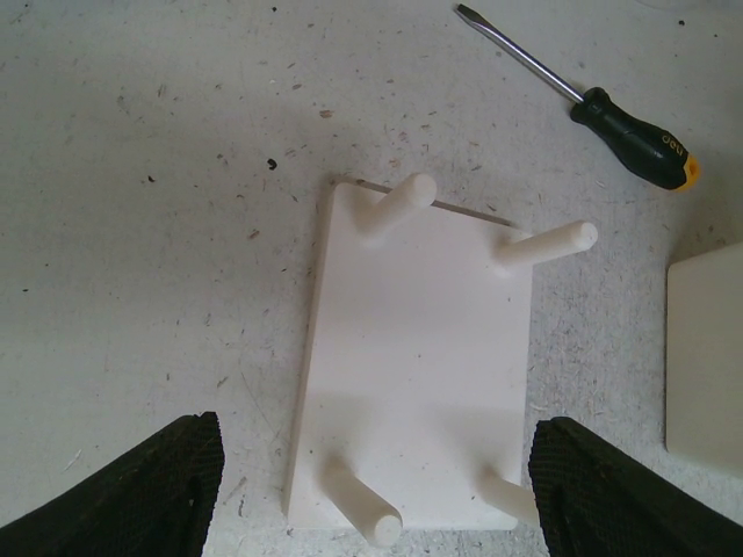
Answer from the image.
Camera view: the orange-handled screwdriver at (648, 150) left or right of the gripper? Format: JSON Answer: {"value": "right"}
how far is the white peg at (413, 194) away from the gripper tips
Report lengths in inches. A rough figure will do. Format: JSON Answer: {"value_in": 4}
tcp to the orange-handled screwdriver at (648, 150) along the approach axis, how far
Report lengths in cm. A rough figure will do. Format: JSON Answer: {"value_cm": 23}
